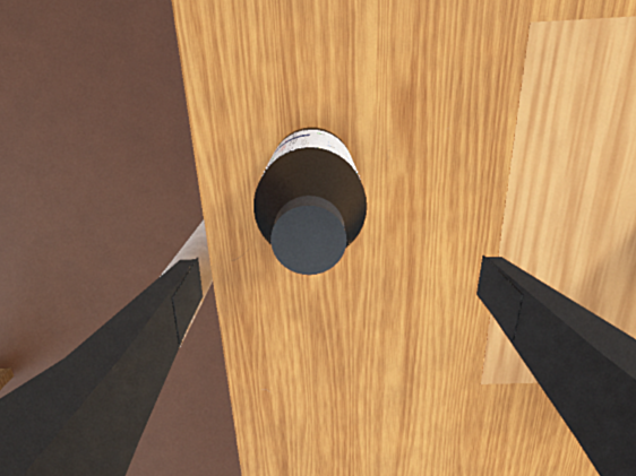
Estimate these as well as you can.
range to the bottle at [309, 214] = 6.0 inches.
which nearer pixel [429, 251] or pixel [153, 169] = Pixel [429, 251].
distance camera to pixel [23, 297] = 42.6 inches.
